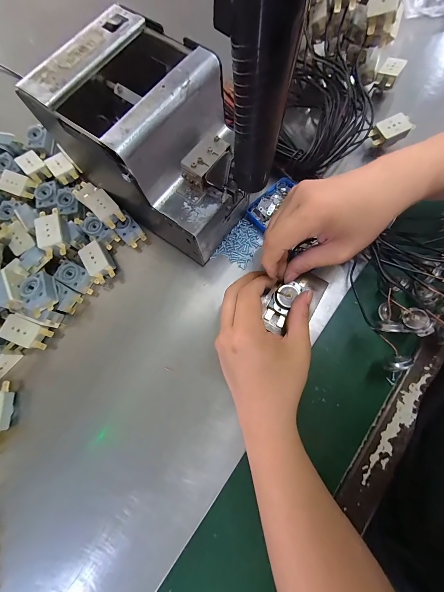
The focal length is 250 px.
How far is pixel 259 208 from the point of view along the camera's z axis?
1.033 feet

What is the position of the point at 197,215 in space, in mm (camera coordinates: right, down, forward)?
(-23, -78, 240)

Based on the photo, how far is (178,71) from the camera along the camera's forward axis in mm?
199

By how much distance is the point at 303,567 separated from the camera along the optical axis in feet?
0.70

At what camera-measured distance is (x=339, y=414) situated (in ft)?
0.93

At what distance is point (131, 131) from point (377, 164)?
7.94 inches

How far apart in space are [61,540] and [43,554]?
0.02 metres

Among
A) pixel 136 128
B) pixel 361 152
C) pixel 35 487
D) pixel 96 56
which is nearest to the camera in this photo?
pixel 136 128

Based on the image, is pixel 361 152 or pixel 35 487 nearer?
pixel 35 487

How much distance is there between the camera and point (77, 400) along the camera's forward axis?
339 mm

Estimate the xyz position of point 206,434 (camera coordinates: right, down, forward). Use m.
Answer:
(-0.022, 0.206, 0.386)

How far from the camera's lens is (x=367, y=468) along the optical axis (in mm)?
268

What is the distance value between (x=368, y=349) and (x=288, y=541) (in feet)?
0.66

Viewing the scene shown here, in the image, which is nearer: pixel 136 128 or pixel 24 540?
pixel 136 128

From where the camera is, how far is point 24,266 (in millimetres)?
290

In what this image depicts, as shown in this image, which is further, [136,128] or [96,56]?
[96,56]

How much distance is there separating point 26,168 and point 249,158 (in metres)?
0.32

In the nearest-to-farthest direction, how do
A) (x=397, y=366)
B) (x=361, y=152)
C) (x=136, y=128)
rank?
(x=136, y=128) → (x=397, y=366) → (x=361, y=152)

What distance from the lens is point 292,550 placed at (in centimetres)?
21.7

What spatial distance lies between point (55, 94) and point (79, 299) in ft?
0.66

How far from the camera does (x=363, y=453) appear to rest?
0.893ft

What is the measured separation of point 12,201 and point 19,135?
104mm

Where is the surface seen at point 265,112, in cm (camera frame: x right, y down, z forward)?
(2.9, -12.3, 16.3)
